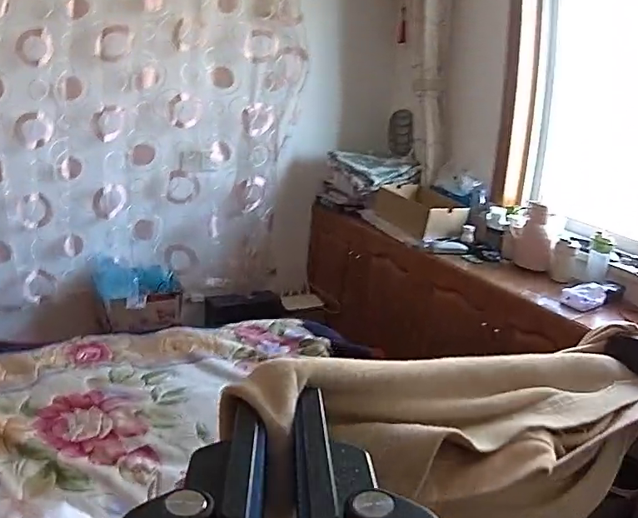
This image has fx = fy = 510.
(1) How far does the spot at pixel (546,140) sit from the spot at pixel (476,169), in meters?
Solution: Roughly 0.34 m
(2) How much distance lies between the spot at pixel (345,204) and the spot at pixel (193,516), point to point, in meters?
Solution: Roughly 2.23 m
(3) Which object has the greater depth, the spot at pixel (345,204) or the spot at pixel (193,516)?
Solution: The spot at pixel (345,204)
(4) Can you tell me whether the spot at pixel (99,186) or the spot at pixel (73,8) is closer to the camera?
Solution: The spot at pixel (73,8)
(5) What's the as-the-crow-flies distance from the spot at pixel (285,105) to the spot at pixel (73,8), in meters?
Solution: Roughly 0.98 m
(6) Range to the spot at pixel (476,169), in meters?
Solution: Roughly 2.10 m
